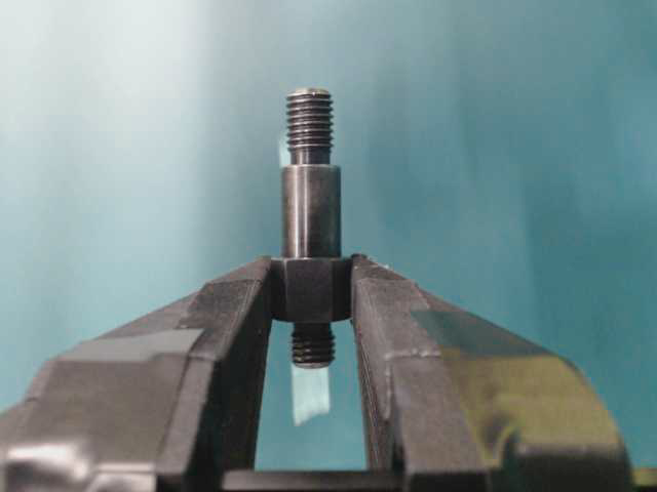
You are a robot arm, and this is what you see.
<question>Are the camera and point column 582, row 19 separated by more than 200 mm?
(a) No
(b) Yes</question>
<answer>b</answer>
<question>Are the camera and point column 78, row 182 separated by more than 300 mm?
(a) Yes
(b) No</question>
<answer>b</answer>
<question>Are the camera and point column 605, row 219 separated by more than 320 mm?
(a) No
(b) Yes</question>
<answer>a</answer>
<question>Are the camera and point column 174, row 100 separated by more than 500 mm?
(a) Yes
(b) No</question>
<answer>b</answer>
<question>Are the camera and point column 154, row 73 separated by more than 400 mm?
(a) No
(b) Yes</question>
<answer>a</answer>
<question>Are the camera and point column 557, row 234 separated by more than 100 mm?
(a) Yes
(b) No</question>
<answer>a</answer>
